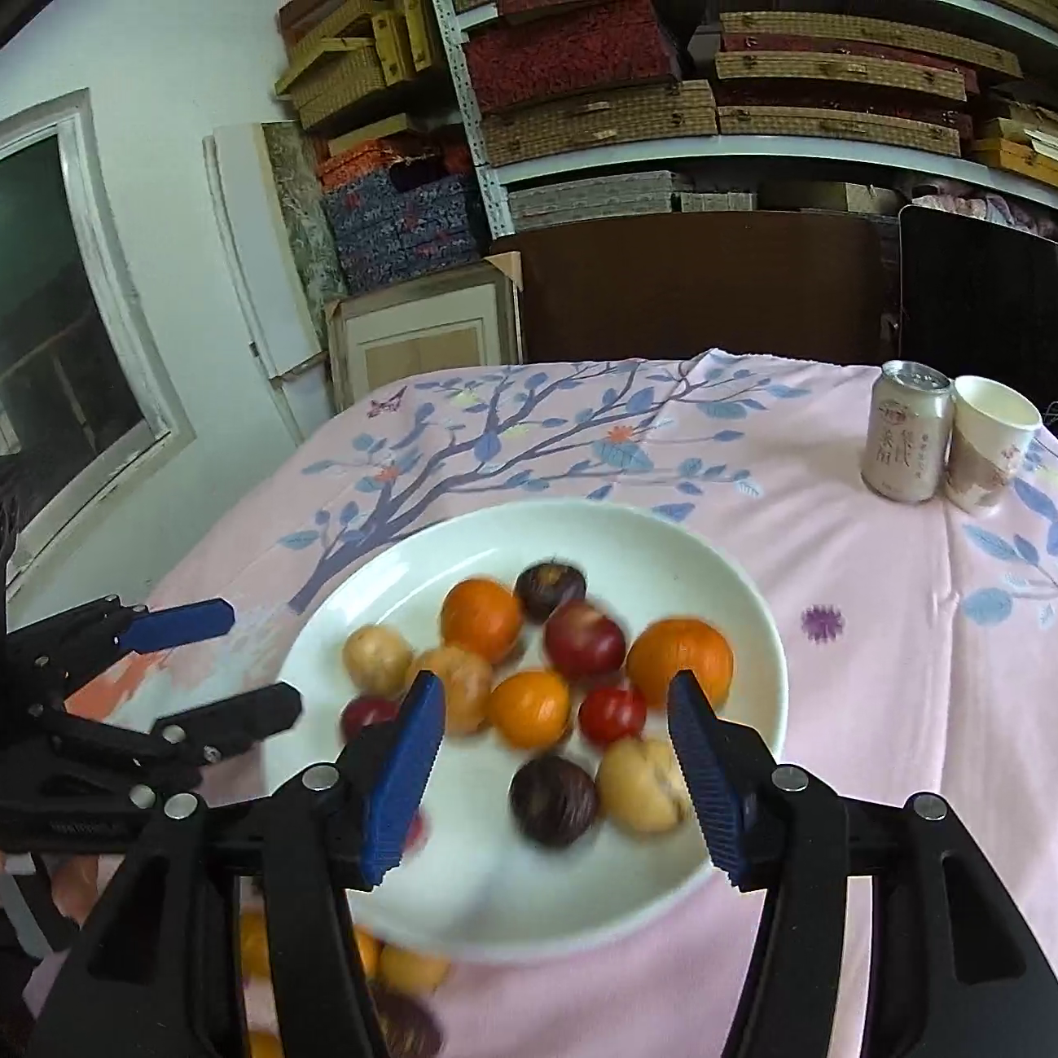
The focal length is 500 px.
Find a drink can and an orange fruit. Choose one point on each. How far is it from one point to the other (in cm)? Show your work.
Drink can: pixel (910, 416), depth ≈ 26.2 cm
Orange fruit: pixel (675, 644), depth ≈ 20.1 cm
Difference in the image plane ≈ 22.4 cm
Depth difference = 26.2 − 20.1 = 6.1 cm
Total distance = √(difference in the image plane² + depth difference²) = √(22.4² + 6.1²) = 23.2 cm
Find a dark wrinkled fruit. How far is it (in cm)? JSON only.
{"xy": [553, 795], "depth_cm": 16.9}
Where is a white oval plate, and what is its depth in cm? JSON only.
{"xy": [480, 894], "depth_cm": 16.9}
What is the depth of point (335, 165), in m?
1.082
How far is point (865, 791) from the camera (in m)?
0.172
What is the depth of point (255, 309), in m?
1.116
